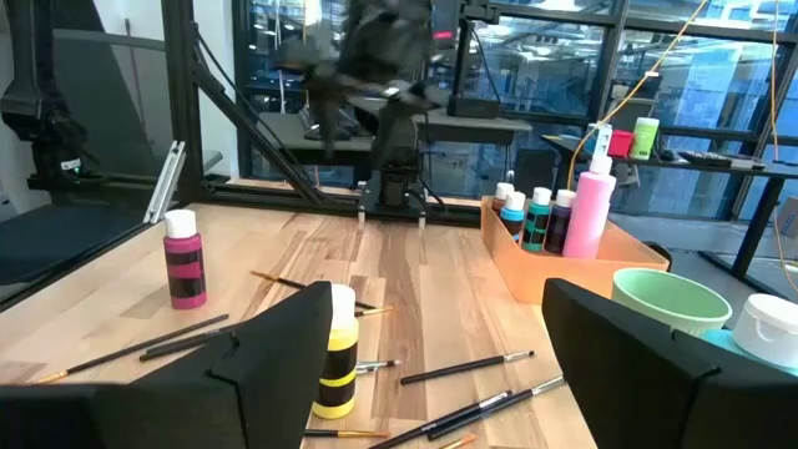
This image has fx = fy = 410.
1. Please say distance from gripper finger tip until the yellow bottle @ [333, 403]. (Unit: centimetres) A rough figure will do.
Around 23 centimetres, I'd say.
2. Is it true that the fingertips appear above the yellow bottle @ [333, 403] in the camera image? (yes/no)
Yes.
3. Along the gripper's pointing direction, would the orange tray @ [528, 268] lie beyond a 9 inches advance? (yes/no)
yes
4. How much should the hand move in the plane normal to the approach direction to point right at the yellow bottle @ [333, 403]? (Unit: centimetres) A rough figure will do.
The gripper should go 6 centimetres left and 17 centimetres down.
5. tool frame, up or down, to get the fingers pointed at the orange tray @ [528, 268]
In the gripper's frame, pointing straight at the orange tray @ [528, 268] requires the gripper to move down.
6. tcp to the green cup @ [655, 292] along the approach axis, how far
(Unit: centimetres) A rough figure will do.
Looks like 21 centimetres.
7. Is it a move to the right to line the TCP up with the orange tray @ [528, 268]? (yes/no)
yes
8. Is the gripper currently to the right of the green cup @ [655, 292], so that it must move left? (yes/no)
no
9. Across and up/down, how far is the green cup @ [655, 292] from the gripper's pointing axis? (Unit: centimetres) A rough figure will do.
The sideways and vertical offset from the gripper's axis to the green cup @ [655, 292] is 21 centimetres right and 12 centimetres down.
